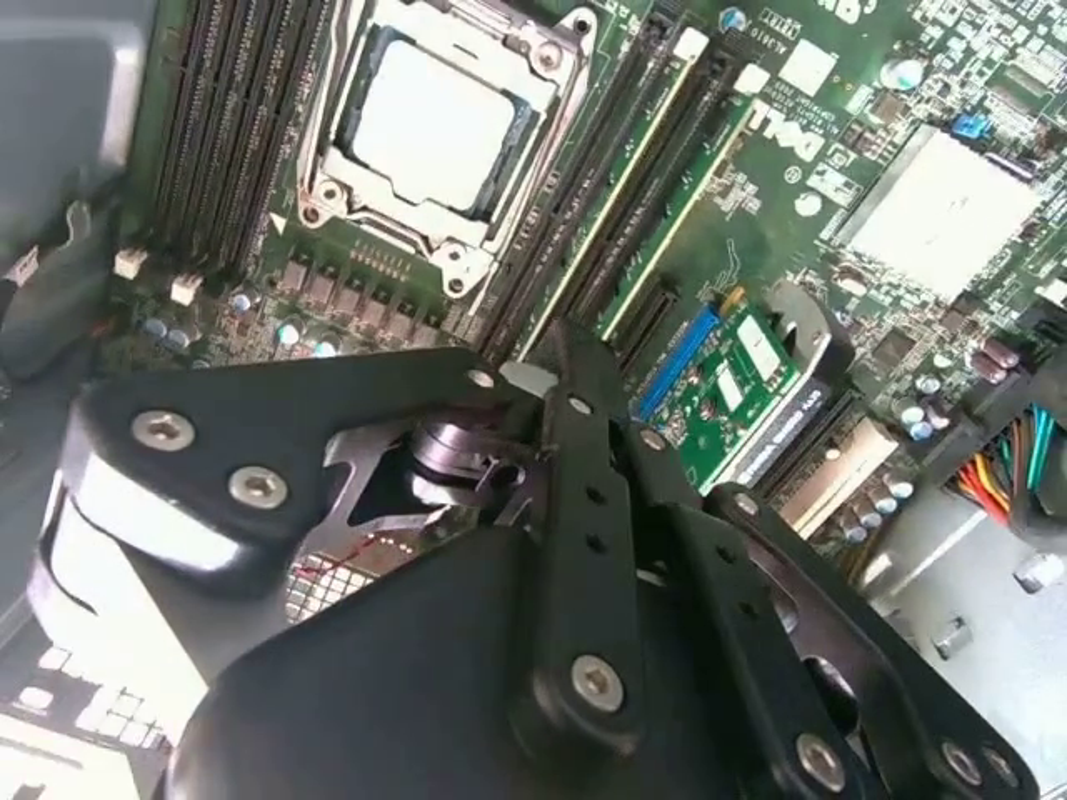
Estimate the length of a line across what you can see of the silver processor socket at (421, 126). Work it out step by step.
Physical span ≈ 7.8 cm
Opposite edges: (316, 98), (551, 161)
Span in pixels = √((551 − 316)² + (161 − 98)²) = 243 px
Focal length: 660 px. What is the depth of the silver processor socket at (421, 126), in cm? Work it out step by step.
Depth = focal length × physical span ÷ span in pixels = 660 × 7.8 ÷ 243 = 21.2 cm
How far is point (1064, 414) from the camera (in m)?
0.204
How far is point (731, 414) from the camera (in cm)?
19.7
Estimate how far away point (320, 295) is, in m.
0.241
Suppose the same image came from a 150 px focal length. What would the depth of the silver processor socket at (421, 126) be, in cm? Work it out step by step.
Depth = focal length × physical span ÷ span in pixels = 150 × 7.8 ÷ 243 = 4.8 cm
